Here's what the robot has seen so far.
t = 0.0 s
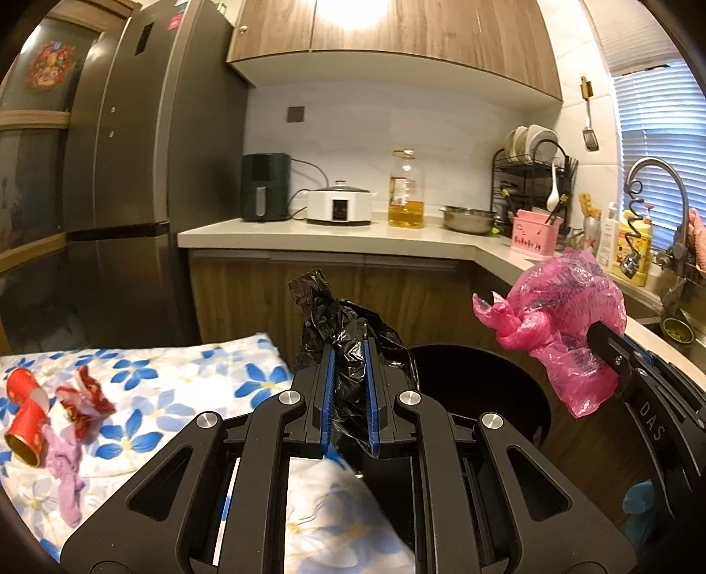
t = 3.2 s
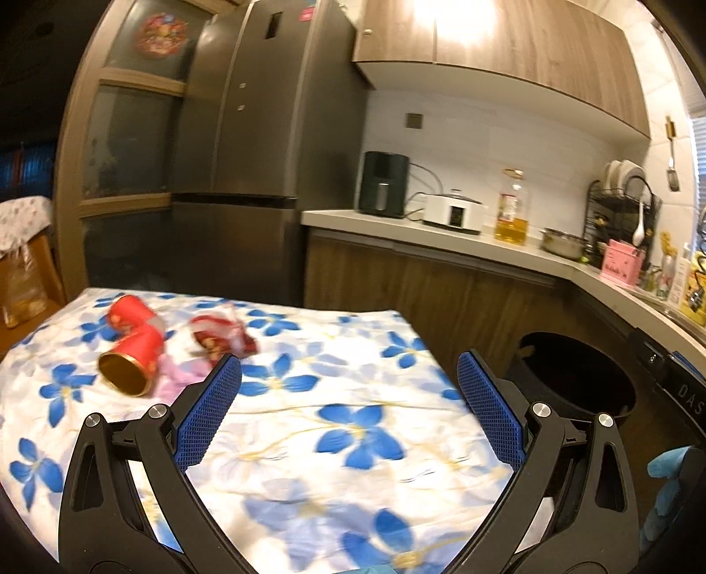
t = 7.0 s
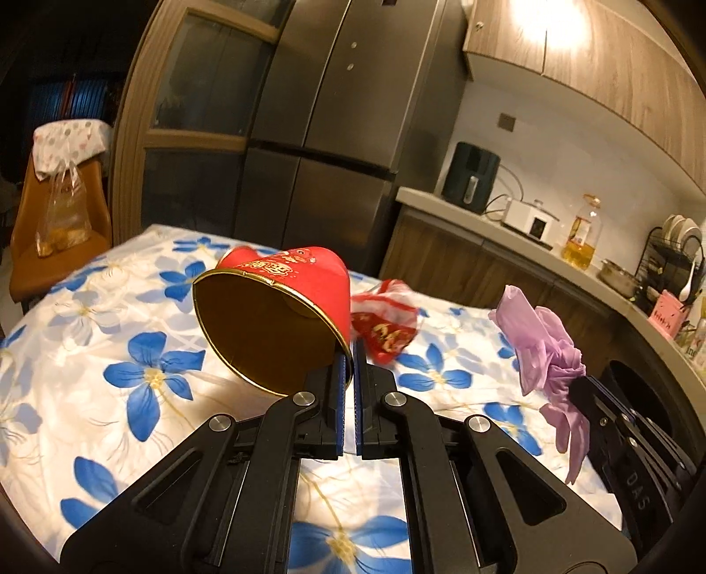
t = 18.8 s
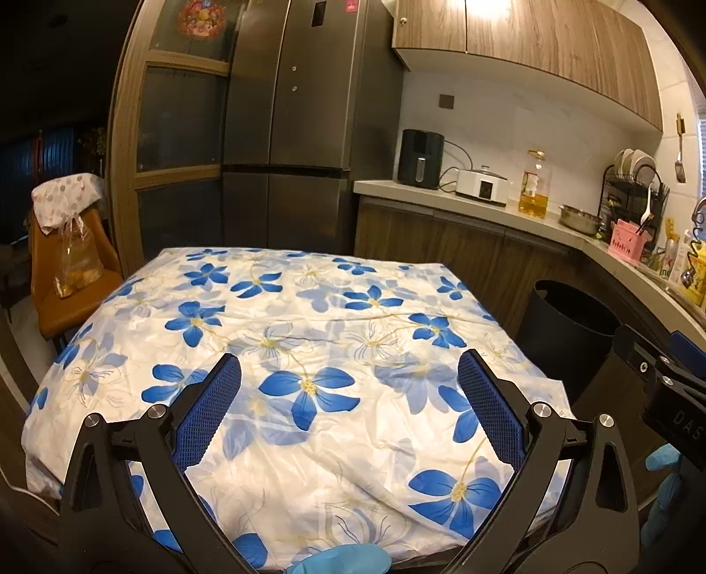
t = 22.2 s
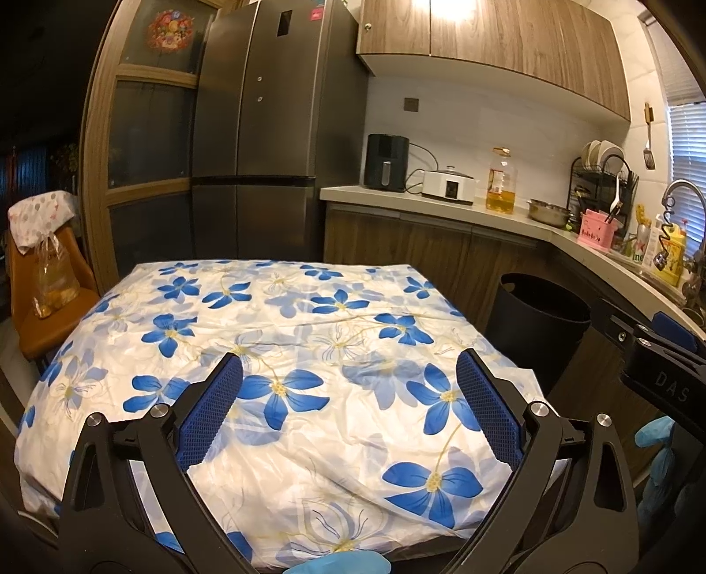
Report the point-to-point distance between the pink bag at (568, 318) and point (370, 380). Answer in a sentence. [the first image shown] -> The distance is about 14.3 cm.
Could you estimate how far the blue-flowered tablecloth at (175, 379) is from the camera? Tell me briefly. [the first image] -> Looks like 34.7 cm.
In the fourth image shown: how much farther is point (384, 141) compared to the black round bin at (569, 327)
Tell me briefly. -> Roughly 94.9 cm.
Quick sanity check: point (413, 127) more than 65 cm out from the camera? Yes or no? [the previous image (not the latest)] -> Yes
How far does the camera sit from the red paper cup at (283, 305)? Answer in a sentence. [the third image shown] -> That's 17.8 cm.
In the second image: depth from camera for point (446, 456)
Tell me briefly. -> Maybe 22.4 cm.
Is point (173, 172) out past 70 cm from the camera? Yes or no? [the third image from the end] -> Yes
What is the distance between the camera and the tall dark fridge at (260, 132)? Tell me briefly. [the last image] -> 95.3 cm.
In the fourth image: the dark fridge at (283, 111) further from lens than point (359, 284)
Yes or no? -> Yes
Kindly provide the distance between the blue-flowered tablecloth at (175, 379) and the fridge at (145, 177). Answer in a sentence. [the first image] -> They're about 65.5 cm apart.
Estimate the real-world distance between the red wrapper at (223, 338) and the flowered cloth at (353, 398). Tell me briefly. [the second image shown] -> Close to 17.0 cm.
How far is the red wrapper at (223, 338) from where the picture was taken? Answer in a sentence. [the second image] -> That's 28.9 cm.
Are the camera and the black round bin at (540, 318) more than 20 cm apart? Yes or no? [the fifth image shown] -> Yes
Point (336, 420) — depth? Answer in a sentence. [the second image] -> The depth is 25.8 cm.
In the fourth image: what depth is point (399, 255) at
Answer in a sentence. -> That's 112.8 cm.
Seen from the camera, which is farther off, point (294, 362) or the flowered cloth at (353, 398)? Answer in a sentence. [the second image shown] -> That would be point (294, 362).
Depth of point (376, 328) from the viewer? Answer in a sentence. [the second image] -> It's about 51.3 cm away.
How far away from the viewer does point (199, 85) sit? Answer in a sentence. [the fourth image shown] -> Point (199, 85) sits about 93.7 cm away.
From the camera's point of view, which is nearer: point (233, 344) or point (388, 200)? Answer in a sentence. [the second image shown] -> I'd say point (233, 344).
